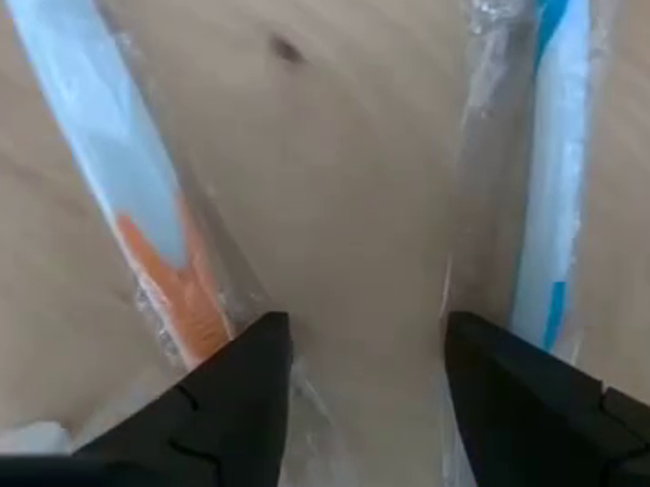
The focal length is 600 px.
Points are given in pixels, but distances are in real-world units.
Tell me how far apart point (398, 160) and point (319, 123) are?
0.015 metres

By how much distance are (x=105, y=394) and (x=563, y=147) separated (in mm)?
96

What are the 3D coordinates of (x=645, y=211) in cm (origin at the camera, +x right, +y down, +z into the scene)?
(5.7, -0.6, 10.6)

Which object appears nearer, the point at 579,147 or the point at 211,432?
the point at 211,432

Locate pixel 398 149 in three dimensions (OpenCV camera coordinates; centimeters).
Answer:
(1.3, -1.7, 10.5)

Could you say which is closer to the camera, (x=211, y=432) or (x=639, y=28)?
(x=211, y=432)

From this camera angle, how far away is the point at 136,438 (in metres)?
0.061

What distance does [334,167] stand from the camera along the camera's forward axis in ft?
0.347

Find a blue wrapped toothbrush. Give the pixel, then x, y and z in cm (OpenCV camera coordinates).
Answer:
(553, 158), at (3.9, -1.5, 10.2)

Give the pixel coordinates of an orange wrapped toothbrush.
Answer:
(108, 194)

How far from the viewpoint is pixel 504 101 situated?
0.103 m

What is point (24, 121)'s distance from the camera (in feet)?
0.345

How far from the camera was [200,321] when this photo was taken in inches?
4.27

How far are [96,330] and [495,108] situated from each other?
0.084 metres

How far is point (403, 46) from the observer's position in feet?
0.333

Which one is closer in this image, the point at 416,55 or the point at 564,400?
the point at 564,400

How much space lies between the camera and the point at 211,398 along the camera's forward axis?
0.233 ft

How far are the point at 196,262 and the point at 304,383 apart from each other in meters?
0.031

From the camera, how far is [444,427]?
116 millimetres
